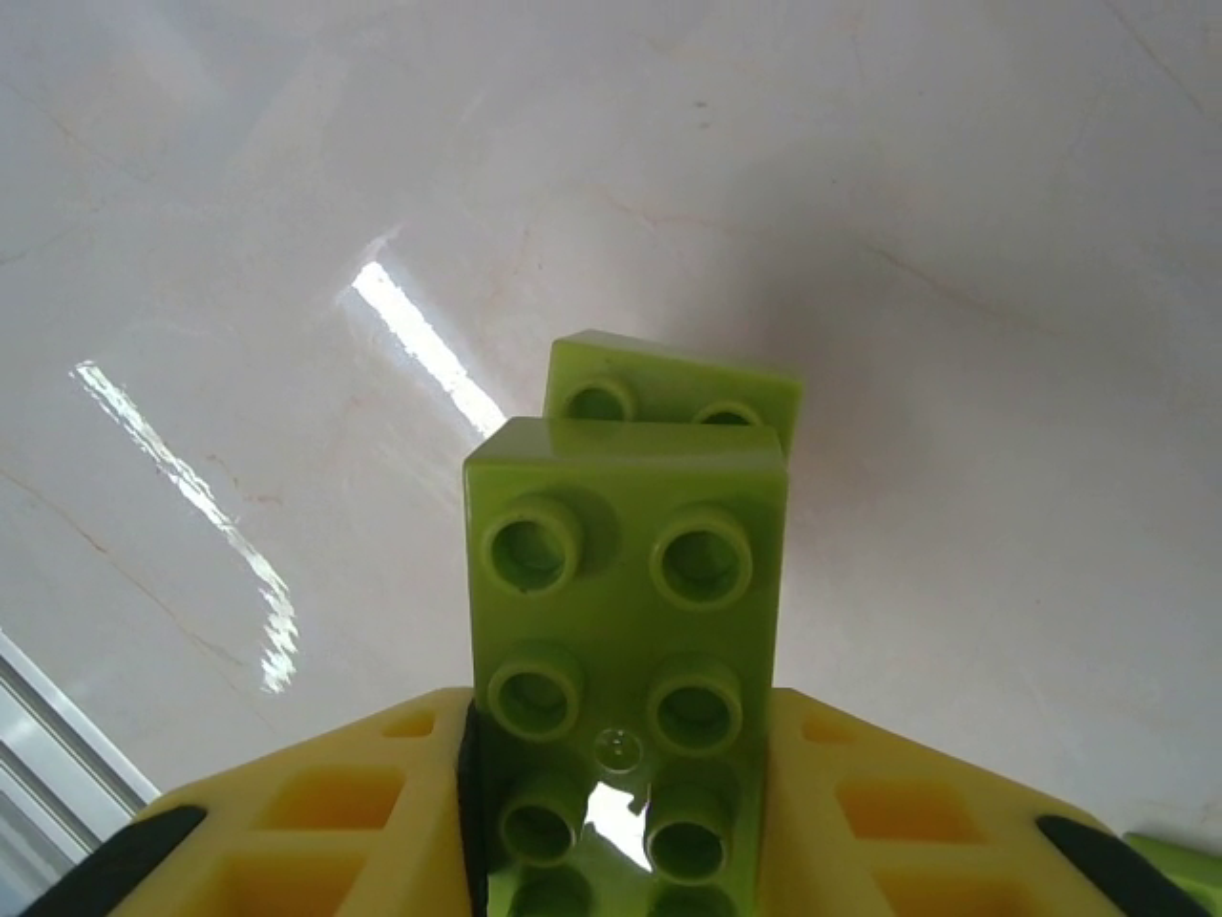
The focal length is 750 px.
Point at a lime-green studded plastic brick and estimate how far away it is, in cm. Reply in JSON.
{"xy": [625, 539], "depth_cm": 7.6}
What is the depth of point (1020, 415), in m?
0.136
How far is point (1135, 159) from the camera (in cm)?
12.0
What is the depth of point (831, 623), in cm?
15.8
